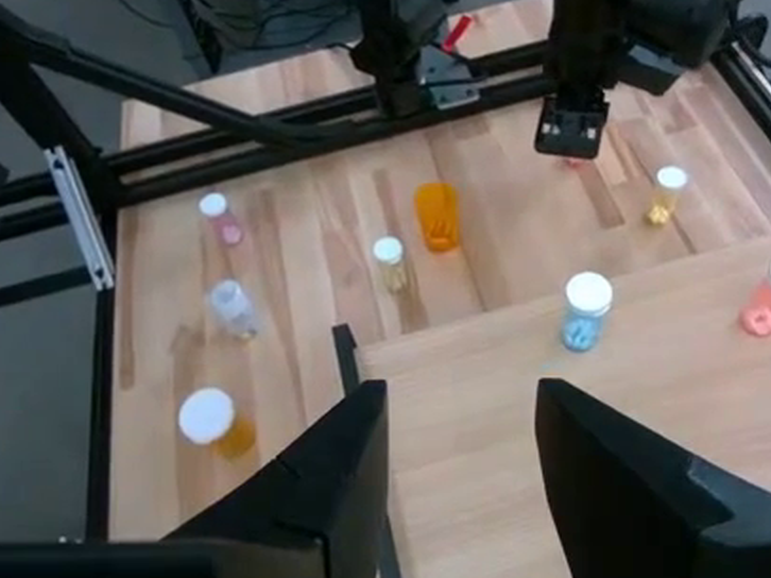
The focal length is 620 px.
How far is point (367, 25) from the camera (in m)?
0.61
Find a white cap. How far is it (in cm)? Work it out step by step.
Location: (205, 414)
Edge pixels: (186, 437), (227, 395)
Apparent size = sqrt((227 - 186)**2 + (437 - 395)**2) = 59 px
True size ~ 4.6 cm
Depth = focal length * true size / apparent size = 620 * 4.6 / 59 = 48.3 cm
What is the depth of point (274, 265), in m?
0.66
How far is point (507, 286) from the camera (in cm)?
60.7
